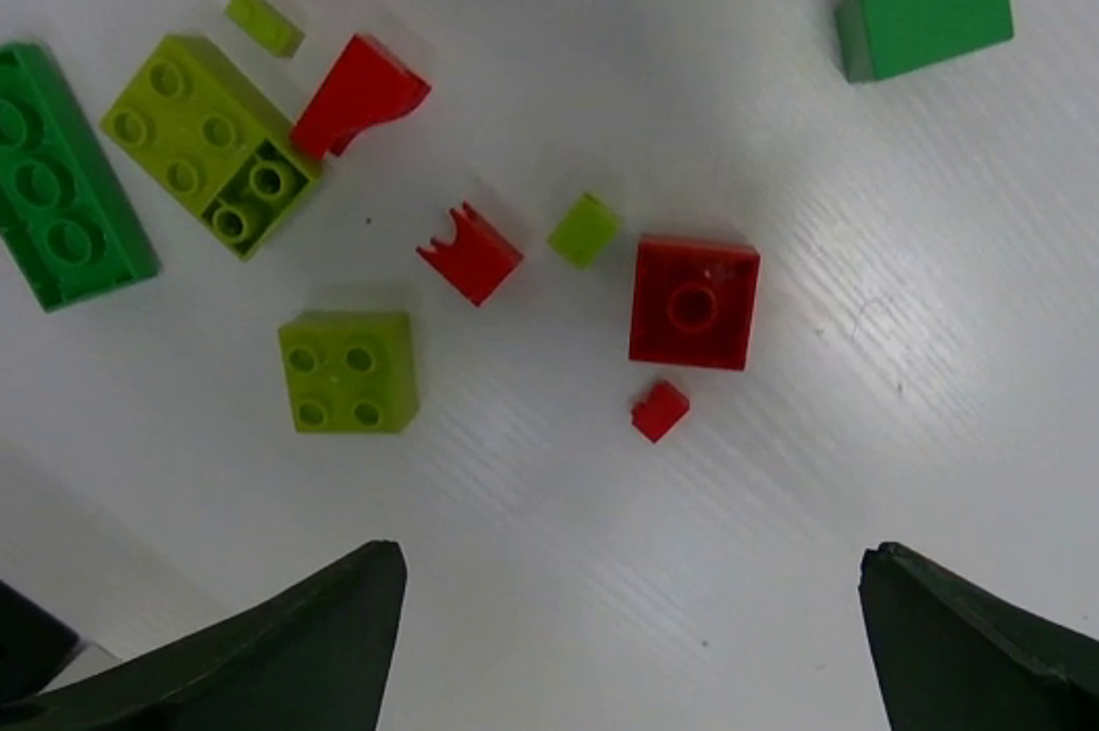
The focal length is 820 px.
Question: After applying np.flipud to the image, which would appear lower, the green brick seen at <36, 165> or the small red lego seen at <697, 289>?
Answer: the green brick

Question: Sorting the small red lego seen at <697, 289> and the green brick seen at <36, 165> by pixel row counted from the top, largest first, which ends up first in the list: the green brick seen at <36, 165> or the small red lego seen at <697, 289>?
Answer: the small red lego

Question: If the robot pushed the green brick seen at <36, 165> sideways toward the small red lego seen at <697, 289>, would it push to the right or left, as seen by the camera?
Answer: right

Question: If a detector's box slid from the small red lego seen at <697, 289> onto the green brick seen at <36, 165> by mistake, did it slide right or left?
Answer: left

